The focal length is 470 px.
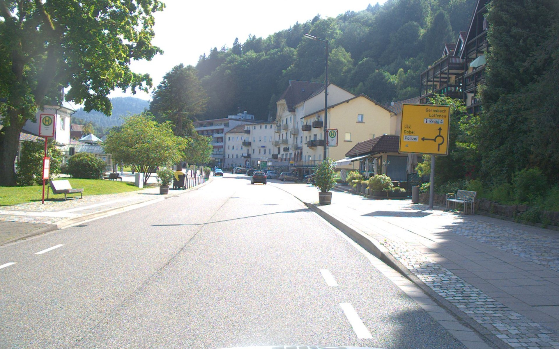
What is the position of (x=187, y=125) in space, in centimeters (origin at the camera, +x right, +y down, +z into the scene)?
(-1518, -696, 7418)

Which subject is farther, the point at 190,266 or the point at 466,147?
the point at 466,147

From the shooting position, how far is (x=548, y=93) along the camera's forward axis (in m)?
14.6

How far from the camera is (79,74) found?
33085 millimetres

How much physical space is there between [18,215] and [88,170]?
2335cm

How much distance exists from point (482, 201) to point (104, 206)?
14.0m

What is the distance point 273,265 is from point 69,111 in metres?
61.9

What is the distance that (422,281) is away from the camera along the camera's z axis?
6663 millimetres

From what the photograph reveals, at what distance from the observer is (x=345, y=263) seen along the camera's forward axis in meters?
7.96

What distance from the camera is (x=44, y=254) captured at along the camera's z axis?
339 inches

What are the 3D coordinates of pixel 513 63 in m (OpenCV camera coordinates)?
(10.08, -4.53, 20.65)

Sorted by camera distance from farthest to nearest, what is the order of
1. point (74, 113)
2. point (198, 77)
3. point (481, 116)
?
1. point (198, 77)
2. point (74, 113)
3. point (481, 116)

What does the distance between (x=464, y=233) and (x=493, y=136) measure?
10.0 m

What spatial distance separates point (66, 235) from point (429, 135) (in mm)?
14528

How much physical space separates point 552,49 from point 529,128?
2.36 m

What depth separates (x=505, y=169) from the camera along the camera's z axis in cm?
1819

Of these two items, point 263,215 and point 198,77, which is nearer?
point 263,215

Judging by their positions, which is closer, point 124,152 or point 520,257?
point 520,257

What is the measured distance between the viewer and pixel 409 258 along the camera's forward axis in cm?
810

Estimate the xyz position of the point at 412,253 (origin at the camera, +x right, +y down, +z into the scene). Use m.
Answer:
(2.31, 1.41, 8.47)

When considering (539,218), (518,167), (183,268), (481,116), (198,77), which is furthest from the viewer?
(198,77)

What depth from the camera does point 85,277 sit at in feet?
22.1

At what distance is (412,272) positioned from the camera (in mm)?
7186
